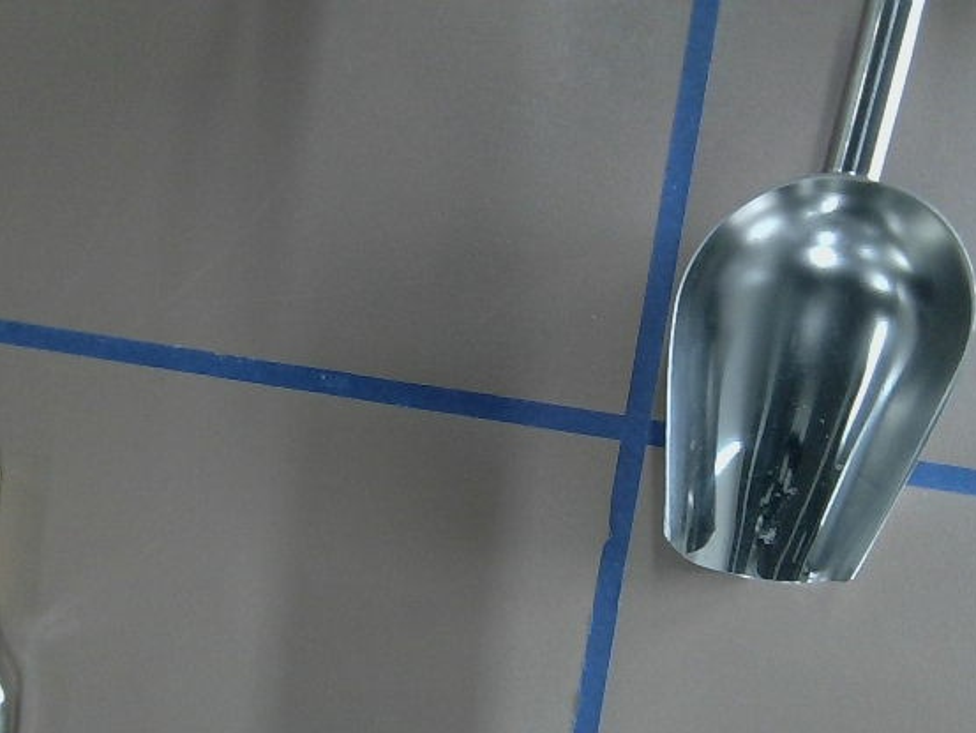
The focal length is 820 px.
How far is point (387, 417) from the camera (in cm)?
33.0
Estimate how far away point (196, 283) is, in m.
0.335
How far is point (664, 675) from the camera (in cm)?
32.3
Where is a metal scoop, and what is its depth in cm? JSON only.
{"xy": [826, 304], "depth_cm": 28.1}
